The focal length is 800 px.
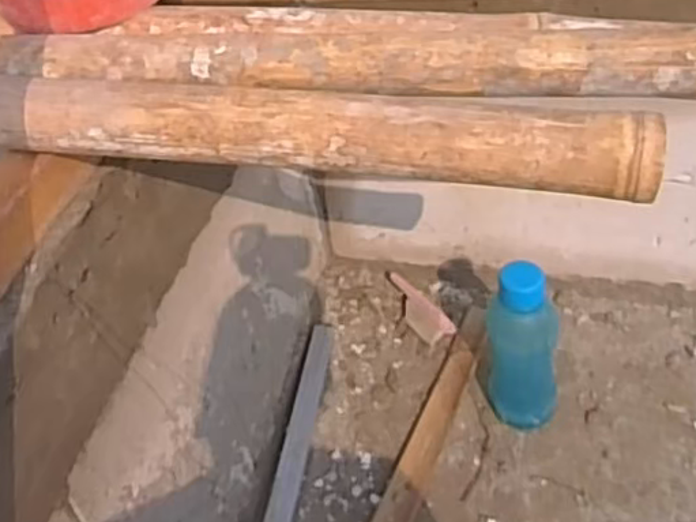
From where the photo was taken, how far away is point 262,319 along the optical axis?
102.6 centimetres

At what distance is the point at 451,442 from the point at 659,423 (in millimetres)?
272

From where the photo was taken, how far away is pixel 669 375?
1.146 meters

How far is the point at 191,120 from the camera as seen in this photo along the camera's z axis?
52.2 centimetres

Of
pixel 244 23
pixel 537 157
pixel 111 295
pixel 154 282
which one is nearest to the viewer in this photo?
pixel 537 157

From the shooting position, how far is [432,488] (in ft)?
3.470

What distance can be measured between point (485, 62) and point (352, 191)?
27.76 inches

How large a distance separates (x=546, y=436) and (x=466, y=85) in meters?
0.685

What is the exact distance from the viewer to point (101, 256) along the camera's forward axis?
0.643 m

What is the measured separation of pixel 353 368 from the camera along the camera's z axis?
119.9 centimetres

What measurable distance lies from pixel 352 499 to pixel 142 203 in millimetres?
533

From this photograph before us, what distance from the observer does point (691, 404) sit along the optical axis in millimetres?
1113

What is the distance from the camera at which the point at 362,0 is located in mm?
664

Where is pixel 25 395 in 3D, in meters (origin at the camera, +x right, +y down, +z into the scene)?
(-0.224, 0.090, 0.565)

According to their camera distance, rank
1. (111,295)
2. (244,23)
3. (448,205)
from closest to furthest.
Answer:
(244,23) < (111,295) < (448,205)

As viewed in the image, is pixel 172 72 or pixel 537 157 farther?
pixel 172 72

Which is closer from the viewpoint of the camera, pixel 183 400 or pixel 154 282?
pixel 154 282

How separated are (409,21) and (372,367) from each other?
69.7cm

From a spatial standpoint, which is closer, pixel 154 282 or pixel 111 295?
pixel 111 295

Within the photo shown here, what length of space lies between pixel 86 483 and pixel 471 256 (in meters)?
0.743

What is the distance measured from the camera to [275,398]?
1100mm

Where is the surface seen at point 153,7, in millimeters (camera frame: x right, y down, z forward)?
(-157, -204, 619)

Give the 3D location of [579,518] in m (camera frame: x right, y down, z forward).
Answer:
(0.277, 0.303, 1.025)
